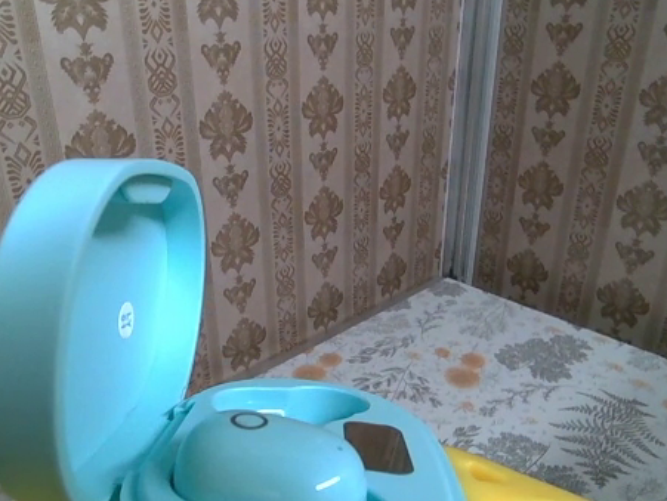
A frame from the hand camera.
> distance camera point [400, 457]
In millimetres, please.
72 mm
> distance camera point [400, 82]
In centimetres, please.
78.7 cm
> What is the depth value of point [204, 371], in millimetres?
676 mm
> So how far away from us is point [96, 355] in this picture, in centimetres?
7.1 cm
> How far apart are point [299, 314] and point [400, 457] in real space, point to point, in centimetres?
70.9 cm
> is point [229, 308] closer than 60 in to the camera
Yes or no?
Yes
